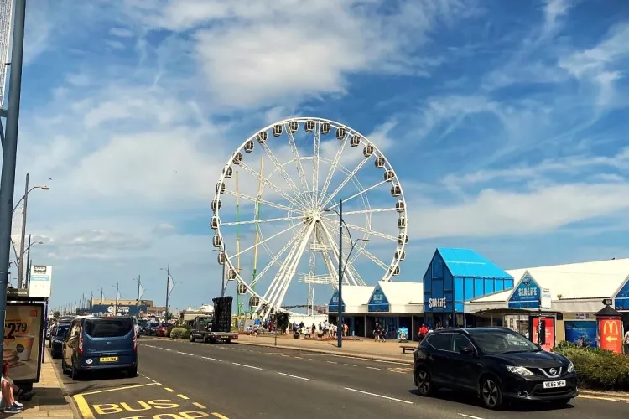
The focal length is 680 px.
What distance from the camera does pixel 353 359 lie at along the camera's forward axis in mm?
30359

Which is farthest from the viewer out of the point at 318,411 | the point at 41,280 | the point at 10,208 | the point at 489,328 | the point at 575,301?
the point at 41,280

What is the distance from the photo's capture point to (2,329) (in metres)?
10.2

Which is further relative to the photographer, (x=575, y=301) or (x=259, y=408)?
(x=575, y=301)

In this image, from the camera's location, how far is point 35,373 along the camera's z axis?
535 inches

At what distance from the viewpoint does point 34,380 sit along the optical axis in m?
13.6

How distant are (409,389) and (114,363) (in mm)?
8470

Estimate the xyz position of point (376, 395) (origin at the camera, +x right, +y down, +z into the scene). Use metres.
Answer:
(1.40, 4.21, 15.46)

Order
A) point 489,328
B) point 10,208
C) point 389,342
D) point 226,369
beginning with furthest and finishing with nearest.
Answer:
point 389,342 > point 226,369 > point 489,328 > point 10,208

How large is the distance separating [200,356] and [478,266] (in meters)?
26.0

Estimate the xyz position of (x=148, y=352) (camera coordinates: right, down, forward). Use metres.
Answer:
(-8.46, 7.31, 34.84)

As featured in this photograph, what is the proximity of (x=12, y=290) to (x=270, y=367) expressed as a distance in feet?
37.8

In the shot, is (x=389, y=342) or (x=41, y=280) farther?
(x=389, y=342)

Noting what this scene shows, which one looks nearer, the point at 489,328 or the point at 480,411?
the point at 480,411

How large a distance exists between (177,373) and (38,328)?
8593 millimetres

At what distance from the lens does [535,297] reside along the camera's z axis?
39156 millimetres

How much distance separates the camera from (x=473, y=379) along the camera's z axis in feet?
44.0

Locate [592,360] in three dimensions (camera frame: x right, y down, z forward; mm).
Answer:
(6626, 3608, 16250)

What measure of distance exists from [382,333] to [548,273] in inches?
605

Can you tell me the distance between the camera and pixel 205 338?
51.1 meters

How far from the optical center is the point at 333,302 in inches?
2518

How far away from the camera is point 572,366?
1288 centimetres

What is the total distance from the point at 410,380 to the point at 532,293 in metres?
22.6
